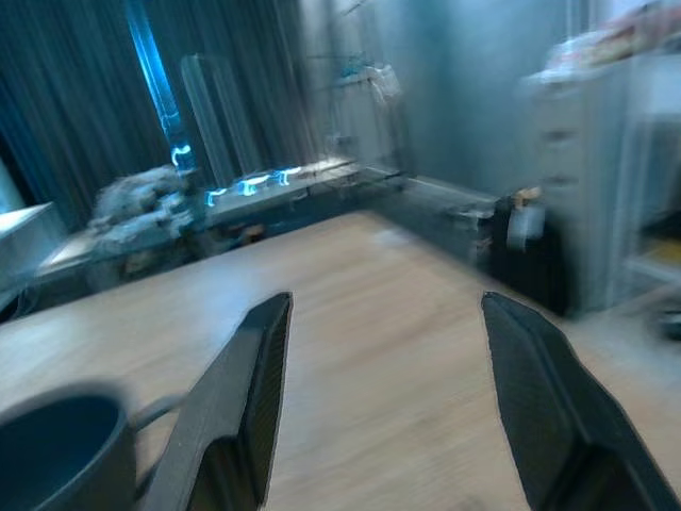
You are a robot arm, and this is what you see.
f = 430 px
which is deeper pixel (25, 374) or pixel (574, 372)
pixel (25, 374)
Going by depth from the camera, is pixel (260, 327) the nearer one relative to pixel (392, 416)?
Yes.
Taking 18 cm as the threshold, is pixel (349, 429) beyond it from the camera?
Yes.
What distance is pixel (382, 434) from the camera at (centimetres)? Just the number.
22.3
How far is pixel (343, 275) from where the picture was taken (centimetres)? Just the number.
42.5
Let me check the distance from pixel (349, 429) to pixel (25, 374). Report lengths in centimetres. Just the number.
32.7
